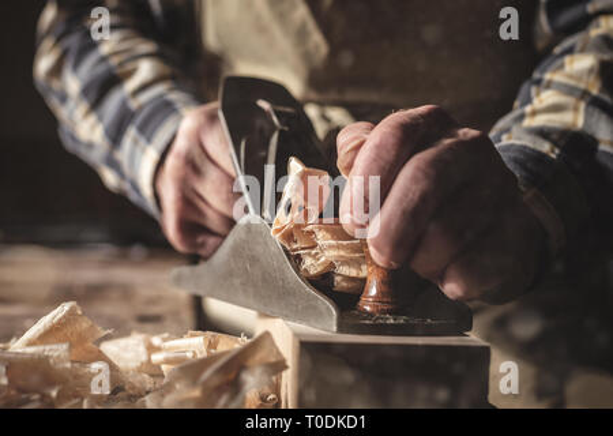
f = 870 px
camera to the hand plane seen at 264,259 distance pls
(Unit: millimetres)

426 mm

